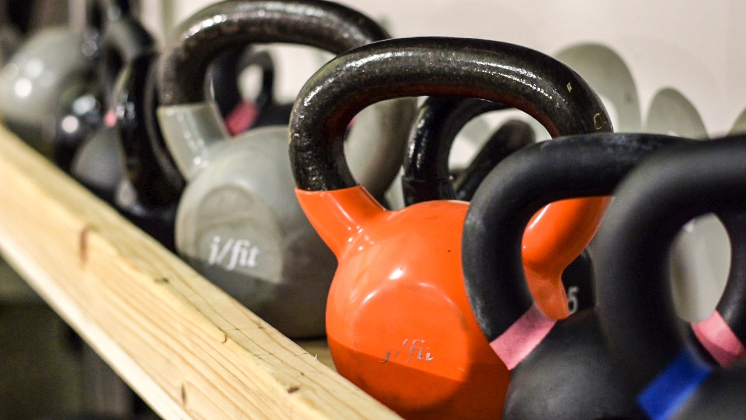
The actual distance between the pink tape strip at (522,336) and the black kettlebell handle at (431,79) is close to 15.9 centimetres.
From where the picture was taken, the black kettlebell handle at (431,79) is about 65.5 centimetres away.
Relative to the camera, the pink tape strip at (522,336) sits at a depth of 59.8 centimetres.
